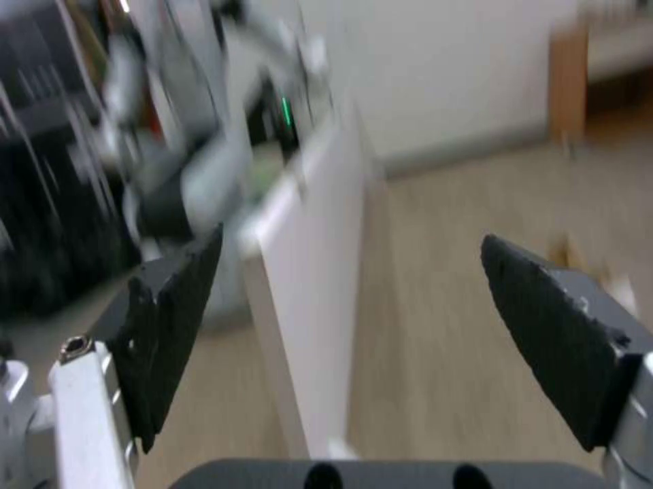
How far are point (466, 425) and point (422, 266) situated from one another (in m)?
0.532

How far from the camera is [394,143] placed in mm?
1973

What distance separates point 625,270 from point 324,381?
0.859 meters

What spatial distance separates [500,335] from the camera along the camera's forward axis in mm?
792

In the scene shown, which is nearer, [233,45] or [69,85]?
[233,45]

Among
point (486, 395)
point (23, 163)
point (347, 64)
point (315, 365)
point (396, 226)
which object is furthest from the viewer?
point (23, 163)

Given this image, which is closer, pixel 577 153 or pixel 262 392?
pixel 262 392

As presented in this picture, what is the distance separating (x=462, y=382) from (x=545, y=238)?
60.4cm

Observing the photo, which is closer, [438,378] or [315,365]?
[315,365]

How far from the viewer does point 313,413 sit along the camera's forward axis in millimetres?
455

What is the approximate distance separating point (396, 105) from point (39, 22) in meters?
2.383

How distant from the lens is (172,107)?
3.904ft

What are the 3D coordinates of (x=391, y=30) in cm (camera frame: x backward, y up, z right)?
(-181.0, 87.6, 34.8)

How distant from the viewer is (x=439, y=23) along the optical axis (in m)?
1.780

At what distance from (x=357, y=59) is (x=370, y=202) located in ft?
2.079

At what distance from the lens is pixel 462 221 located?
131.6cm

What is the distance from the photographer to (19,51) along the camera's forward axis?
2.242 m

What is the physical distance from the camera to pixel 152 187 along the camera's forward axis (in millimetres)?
944

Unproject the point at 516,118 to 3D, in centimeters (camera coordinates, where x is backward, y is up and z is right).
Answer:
(-186.9, 52.9, 106.9)

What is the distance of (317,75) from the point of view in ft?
3.862

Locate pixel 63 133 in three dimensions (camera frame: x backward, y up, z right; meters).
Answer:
(-2.116, 0.532, -1.717)

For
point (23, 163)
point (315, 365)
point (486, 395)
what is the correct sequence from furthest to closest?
point (23, 163)
point (486, 395)
point (315, 365)

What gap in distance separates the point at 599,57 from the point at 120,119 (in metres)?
2.018
